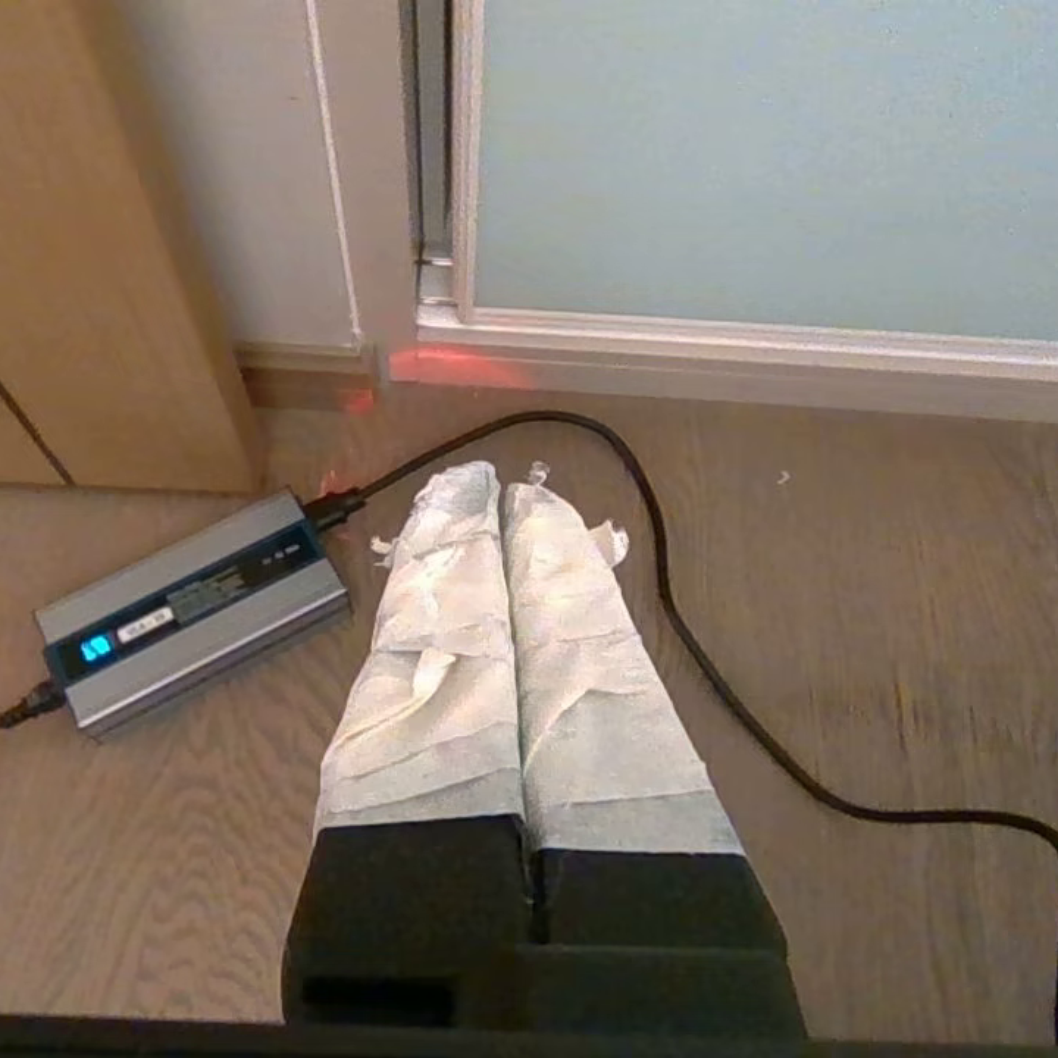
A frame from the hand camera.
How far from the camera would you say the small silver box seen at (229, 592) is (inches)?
Approx. 29.6 inches.
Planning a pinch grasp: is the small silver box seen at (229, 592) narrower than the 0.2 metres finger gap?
Yes.
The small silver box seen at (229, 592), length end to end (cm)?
Approx. 22.9 centimetres.
